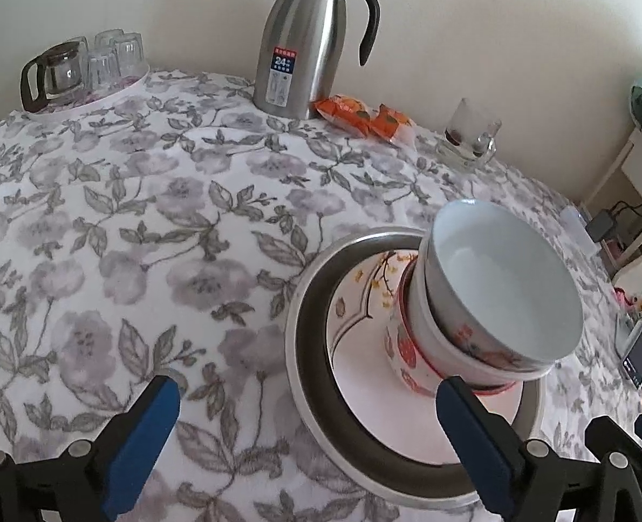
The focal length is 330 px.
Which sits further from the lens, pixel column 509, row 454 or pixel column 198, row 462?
Farther: pixel column 198, row 462
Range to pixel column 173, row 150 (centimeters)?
Roughly 39.0 cm.
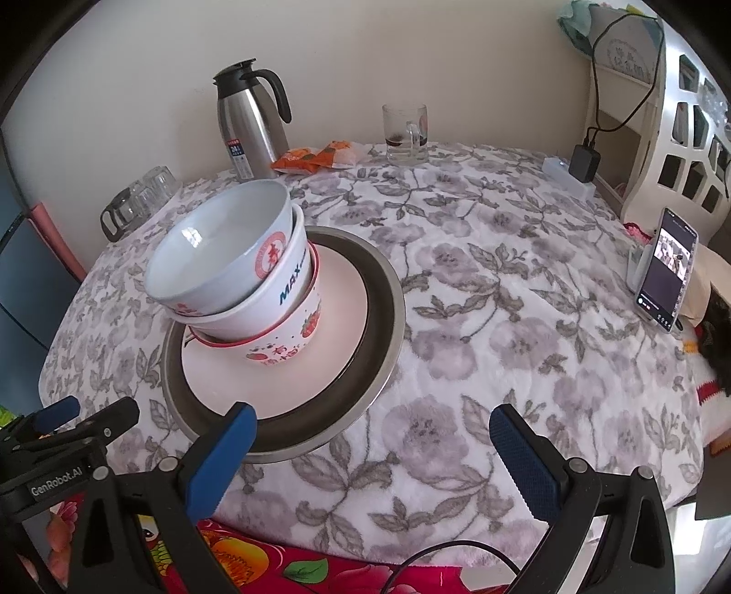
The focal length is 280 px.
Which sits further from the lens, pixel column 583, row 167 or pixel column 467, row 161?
Farther: pixel column 467, row 161
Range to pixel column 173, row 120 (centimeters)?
Roughly 47.7 cm.
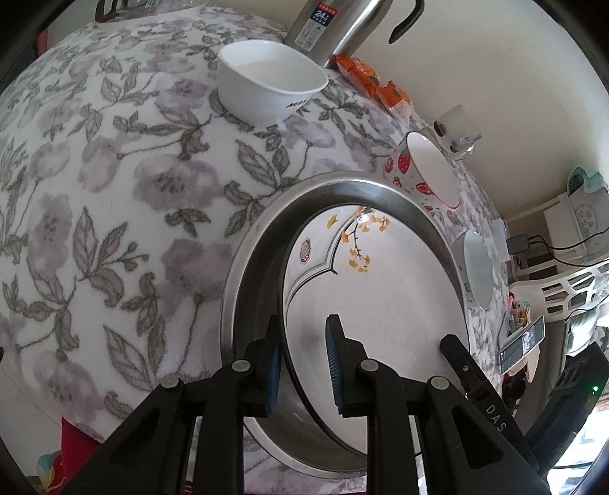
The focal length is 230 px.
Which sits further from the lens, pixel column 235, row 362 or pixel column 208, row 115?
Farther: pixel column 208, row 115
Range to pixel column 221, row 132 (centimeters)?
Roughly 19.5 cm.
